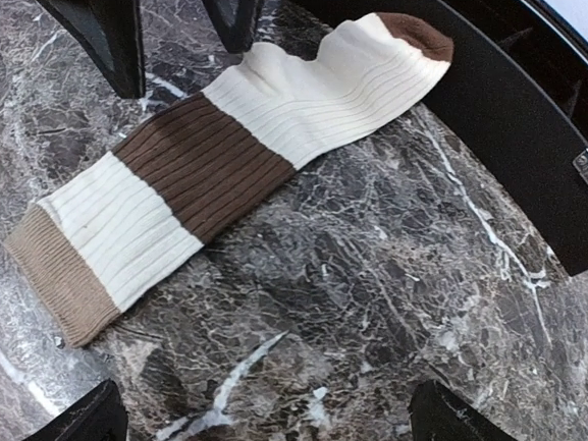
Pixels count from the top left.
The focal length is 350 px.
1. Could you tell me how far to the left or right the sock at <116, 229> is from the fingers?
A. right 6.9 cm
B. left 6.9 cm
B
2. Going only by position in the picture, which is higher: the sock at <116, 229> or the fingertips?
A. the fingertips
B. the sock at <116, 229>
B
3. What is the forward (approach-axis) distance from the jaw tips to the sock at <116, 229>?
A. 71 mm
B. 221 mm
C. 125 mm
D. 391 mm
A
